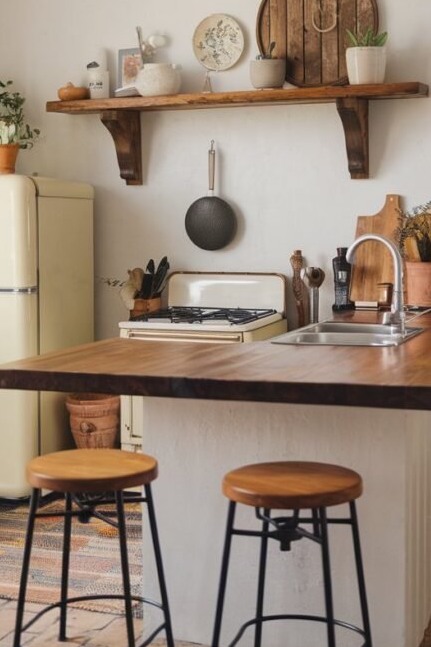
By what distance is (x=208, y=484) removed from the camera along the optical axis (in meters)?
3.13

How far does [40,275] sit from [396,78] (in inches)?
71.5

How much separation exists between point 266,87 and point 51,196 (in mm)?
1090

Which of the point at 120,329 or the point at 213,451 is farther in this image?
the point at 120,329

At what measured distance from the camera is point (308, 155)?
4850mm

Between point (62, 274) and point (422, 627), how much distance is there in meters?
2.45

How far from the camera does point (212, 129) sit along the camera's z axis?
197 inches

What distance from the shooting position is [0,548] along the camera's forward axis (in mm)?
4148

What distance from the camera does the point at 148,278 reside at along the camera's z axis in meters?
5.11

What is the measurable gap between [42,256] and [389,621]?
2.46 meters

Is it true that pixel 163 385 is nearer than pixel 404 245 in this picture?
Yes

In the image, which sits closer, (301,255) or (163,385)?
(163,385)

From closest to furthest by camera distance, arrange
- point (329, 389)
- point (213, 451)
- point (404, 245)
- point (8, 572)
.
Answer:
point (329, 389)
point (213, 451)
point (8, 572)
point (404, 245)

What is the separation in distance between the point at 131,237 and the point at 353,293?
1187mm

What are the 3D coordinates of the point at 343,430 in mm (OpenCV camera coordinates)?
(358, 299, 2965)

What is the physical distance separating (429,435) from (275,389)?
900mm

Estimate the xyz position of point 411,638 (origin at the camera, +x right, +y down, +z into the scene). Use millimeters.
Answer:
(554, 890, 3016)

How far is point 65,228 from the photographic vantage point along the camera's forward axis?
16.2ft

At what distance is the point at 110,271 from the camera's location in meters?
5.31

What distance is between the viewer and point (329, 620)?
8.41 feet

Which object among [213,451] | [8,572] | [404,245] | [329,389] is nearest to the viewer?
[329,389]

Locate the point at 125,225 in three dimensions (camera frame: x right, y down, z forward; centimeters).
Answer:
(-45, -49, 526)

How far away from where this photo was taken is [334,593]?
300 cm
